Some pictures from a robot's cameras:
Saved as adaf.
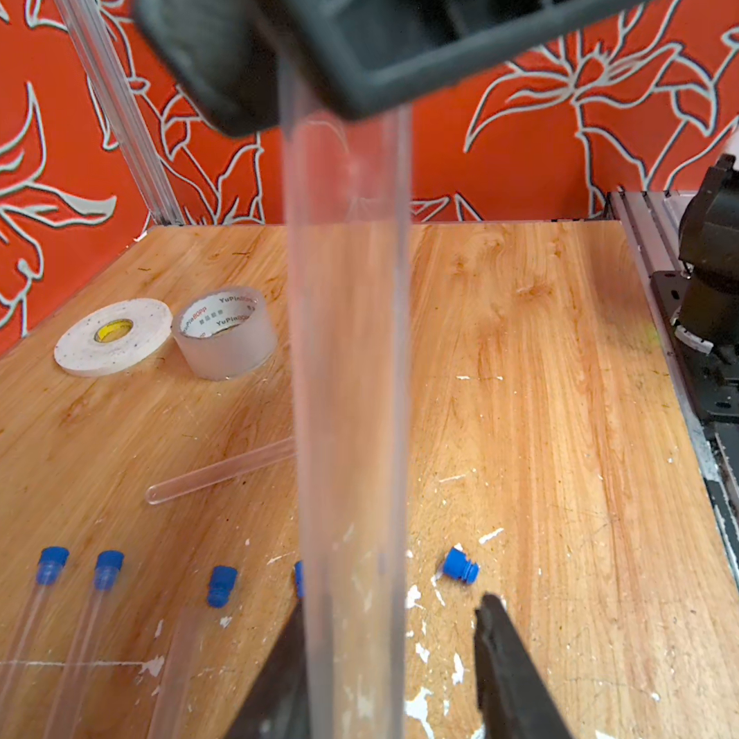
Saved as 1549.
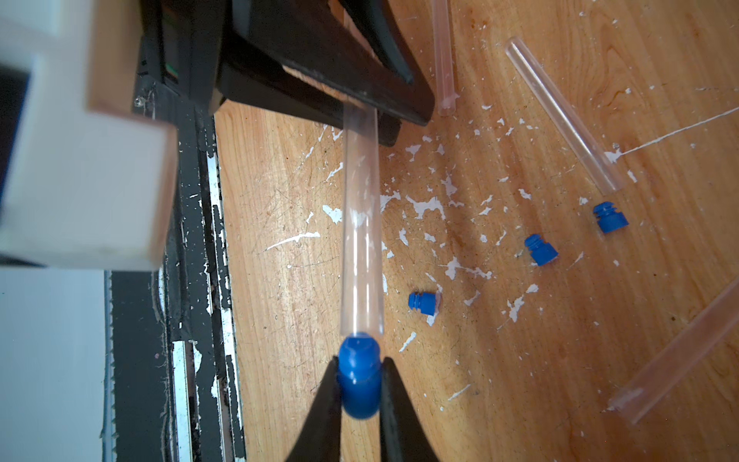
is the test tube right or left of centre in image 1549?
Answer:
Right
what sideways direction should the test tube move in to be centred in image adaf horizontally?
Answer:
Right
